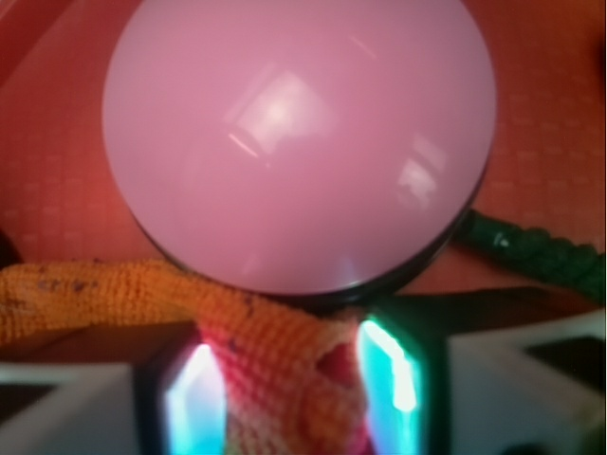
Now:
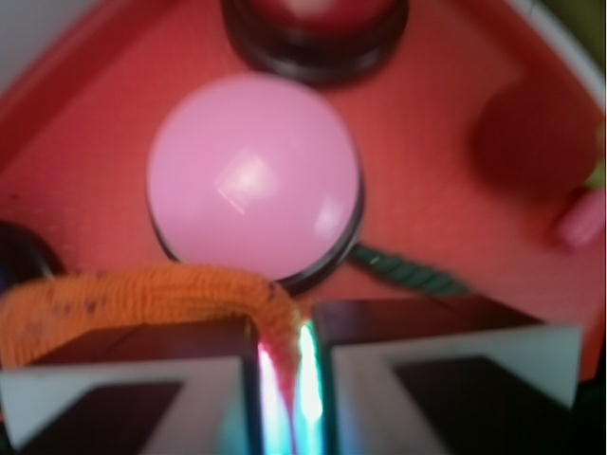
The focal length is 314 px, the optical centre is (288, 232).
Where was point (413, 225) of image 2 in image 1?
[549, 182]
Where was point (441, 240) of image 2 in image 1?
[590, 205]
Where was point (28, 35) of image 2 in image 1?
out of view
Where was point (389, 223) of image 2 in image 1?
[512, 180]
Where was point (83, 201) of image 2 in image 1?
[47, 172]
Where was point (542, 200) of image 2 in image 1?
out of view
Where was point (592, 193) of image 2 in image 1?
out of view
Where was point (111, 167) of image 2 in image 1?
[82, 121]
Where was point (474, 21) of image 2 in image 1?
out of view
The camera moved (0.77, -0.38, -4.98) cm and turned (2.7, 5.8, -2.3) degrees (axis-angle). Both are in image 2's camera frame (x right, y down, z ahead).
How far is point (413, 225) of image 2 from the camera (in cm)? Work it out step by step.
Match in image 1: (549, 182)
Lens distortion: too large to triangulate
Depth by eye ≈ 13.6 cm
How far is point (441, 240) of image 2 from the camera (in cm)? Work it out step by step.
Match in image 1: (590, 205)
Lens distortion: too large to triangulate
Depth by eye ≈ 13.6 cm
